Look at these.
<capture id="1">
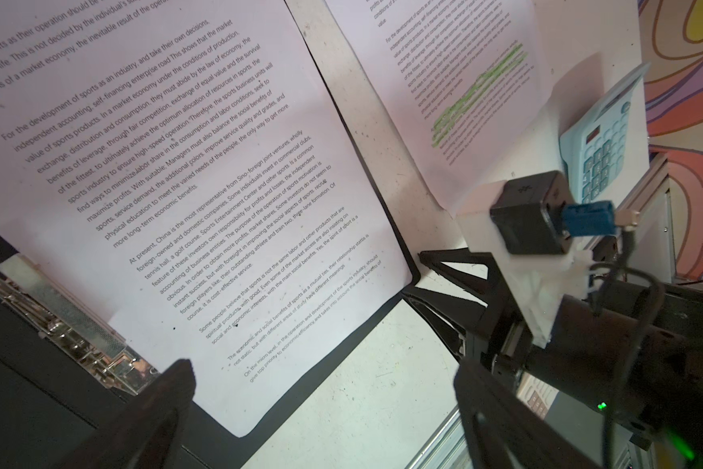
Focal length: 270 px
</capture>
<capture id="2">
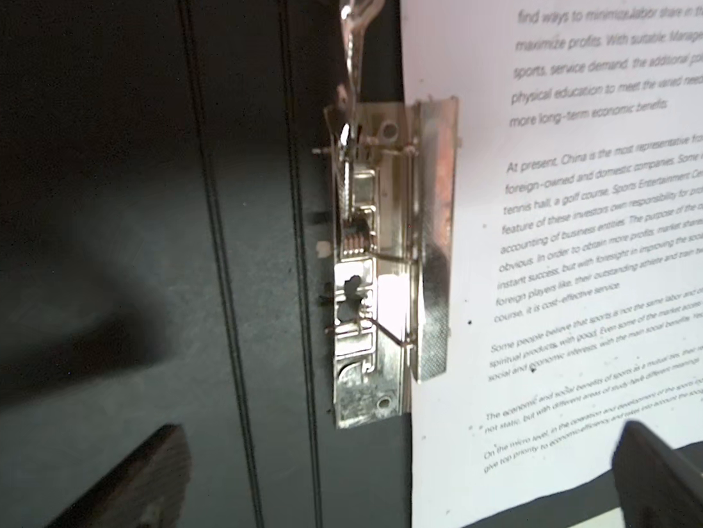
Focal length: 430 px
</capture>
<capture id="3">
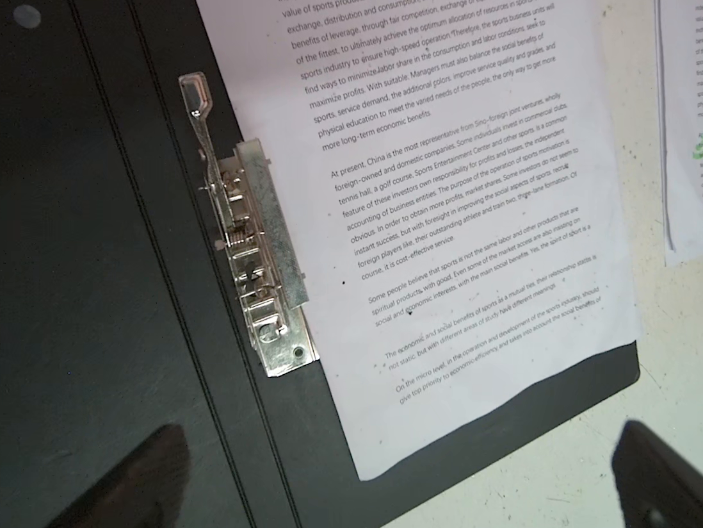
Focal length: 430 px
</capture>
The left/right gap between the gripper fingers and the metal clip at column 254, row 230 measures 6 centimeters to the left.
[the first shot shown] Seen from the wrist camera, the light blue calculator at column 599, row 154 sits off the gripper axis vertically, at 1 centimeter up.
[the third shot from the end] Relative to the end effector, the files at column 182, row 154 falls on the left.
